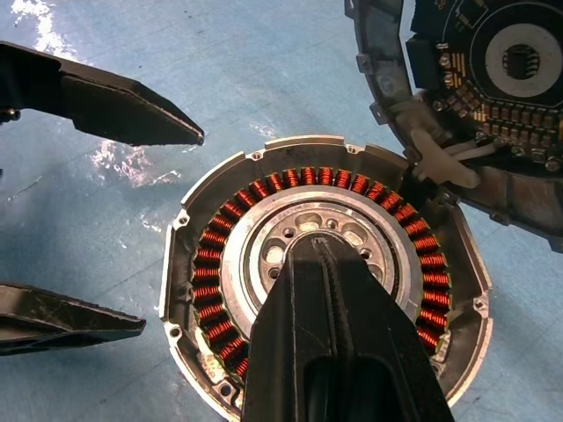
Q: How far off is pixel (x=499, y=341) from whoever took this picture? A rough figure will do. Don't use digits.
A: One hundred twenty-six millimetres.
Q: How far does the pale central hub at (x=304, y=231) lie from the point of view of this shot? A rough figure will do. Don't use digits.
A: One hundred ten millimetres.
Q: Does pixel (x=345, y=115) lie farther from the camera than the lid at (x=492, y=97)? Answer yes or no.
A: Yes.
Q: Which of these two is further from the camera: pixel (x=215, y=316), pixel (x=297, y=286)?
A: Pixel (x=215, y=316).
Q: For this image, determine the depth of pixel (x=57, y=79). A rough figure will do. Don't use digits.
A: One hundred twenty-three millimetres.
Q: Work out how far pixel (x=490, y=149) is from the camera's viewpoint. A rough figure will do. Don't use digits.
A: Ninety-two millimetres.
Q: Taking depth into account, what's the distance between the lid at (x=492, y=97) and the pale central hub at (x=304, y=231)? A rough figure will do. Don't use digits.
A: Sixty-one millimetres.
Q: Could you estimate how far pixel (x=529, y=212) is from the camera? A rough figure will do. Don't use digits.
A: Ninety millimetres.
